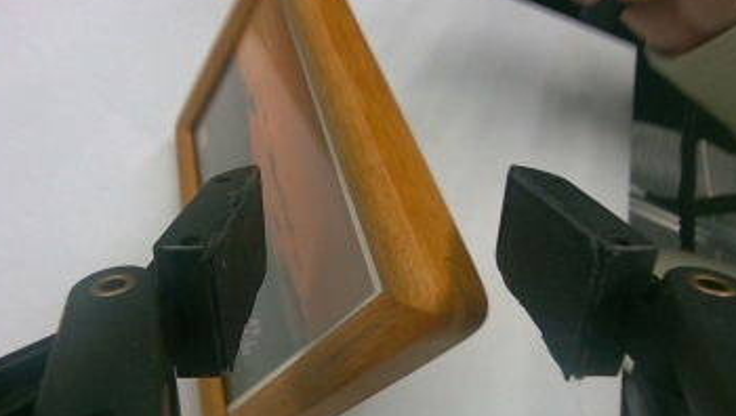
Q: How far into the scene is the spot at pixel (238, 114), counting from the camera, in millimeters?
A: 186 mm.
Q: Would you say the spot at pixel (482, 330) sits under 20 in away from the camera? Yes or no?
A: Yes.
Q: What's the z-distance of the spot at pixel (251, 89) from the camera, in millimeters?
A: 179 mm.
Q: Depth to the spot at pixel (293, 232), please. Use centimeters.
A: 13.2 cm.
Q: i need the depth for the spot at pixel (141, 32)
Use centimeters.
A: 30.4 cm.
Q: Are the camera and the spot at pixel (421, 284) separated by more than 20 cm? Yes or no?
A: No.
